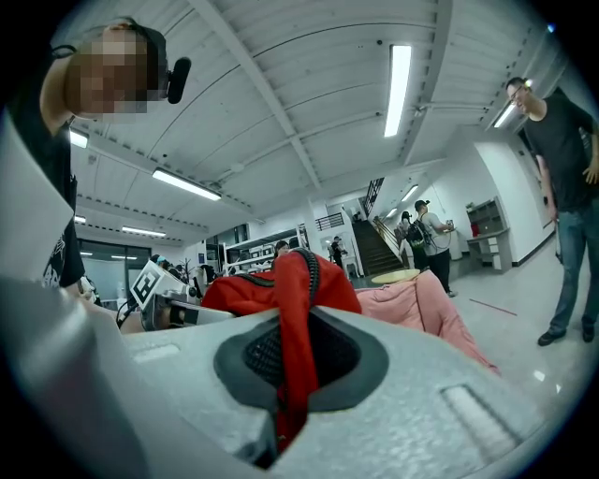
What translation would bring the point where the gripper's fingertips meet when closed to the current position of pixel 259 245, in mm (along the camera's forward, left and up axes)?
(3144, 993, -159)

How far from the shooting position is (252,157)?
205.3 centimetres

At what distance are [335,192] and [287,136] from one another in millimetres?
1976

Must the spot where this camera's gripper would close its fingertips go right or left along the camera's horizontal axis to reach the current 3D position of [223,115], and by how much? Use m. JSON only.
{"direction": "left", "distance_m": 0.930}

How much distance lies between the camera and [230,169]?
6.324 feet

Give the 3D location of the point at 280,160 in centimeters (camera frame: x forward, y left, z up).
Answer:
(229.9, 38.4, 134.0)

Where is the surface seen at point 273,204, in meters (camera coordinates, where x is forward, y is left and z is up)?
(3.570, 0.735, 0.834)

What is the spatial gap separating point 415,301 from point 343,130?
2.348 m

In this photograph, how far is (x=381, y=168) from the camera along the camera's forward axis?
9.140 ft

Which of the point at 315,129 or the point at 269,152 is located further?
the point at 269,152

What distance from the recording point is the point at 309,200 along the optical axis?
3.278 m

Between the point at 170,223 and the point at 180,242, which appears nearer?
the point at 170,223

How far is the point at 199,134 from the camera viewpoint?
136.0 cm

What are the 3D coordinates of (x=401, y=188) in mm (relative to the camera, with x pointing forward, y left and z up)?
(4177, -3454, 1668)

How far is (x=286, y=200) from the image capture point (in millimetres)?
3447

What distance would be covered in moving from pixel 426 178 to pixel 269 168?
4387 mm

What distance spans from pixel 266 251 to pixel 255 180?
1.526 meters

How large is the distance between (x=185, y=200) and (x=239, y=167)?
6.028 ft

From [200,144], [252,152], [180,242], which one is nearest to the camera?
[200,144]

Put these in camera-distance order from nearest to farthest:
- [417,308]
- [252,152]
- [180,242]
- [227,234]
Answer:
[417,308], [252,152], [180,242], [227,234]

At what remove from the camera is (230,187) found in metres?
2.684

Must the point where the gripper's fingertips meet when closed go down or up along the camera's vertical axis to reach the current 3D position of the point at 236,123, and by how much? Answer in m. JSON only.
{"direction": "up", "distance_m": 1.482}

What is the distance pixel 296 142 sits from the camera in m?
1.801

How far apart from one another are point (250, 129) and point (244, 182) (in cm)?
125.3

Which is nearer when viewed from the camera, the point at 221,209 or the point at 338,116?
the point at 338,116

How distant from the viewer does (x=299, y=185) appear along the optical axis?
321.2 centimetres

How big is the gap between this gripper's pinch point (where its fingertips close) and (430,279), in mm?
952
